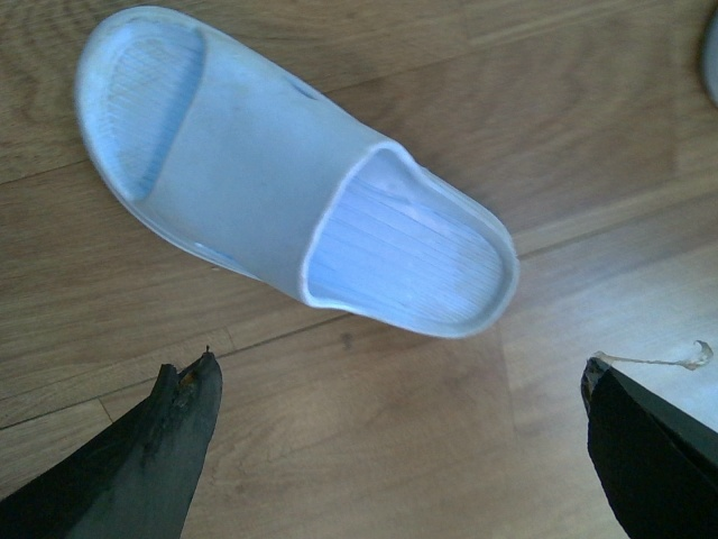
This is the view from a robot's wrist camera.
Distance to the spot at pixel [559, 126] exceeds distance to the spot at pixel [67, 84] by how much?
A. 10.1 centimetres
B. 6.4 centimetres
C. 4.0 centimetres
D. 2.6 centimetres
B
Is it more than 12 centimetres from the camera to the spot at pixel [101, 17]?
A. Yes
B. No
A
How far back from the lens is the spot at pixel [425, 243]?
A. 25.1 centimetres
B. 44.9 centimetres
A
